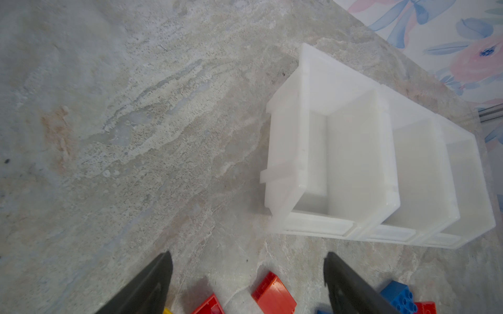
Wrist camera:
### If a laser pointer's dot moved from the blue lego at x=397, y=293 to the red lego at x=271, y=296 on a screen displaying this picture, would it travel left or right?
(A) left
(B) right
(A)

### To find the blue lego at x=397, y=293 in the image after spotting the red lego at x=271, y=296, should I look right or left?
(A) right
(B) left
(A)

